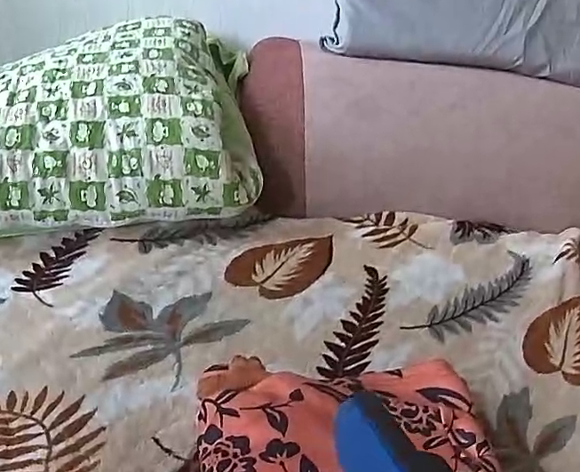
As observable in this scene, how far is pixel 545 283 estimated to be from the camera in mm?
680

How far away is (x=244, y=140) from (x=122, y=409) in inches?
17.74

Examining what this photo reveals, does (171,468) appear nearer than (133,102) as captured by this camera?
Yes

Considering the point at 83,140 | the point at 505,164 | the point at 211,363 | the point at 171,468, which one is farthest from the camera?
the point at 505,164

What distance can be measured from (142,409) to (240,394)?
0.109 metres

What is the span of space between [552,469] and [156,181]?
0.559 meters

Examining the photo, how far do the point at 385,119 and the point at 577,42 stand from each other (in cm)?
43.3

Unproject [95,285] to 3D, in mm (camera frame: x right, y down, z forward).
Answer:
(-226, 59, 607)

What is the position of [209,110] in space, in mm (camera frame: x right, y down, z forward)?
(-104, -168, 713)

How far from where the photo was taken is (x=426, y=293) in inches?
25.88

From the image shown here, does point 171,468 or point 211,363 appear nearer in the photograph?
point 171,468

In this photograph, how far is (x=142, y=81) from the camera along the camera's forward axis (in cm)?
70.5

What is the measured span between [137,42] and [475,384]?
0.662 metres

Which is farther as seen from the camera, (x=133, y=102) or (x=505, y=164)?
(x=505, y=164)

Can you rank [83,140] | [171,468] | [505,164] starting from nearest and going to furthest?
[171,468]
[83,140]
[505,164]

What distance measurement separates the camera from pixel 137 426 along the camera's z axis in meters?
0.440

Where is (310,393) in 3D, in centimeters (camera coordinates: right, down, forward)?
(2.0, 12.2, 41.8)

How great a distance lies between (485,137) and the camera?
83.1cm

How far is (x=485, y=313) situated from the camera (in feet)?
2.068

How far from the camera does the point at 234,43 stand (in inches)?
40.11

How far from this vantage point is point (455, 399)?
455 mm

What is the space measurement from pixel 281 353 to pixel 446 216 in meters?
0.414

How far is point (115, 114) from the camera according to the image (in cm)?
67.3
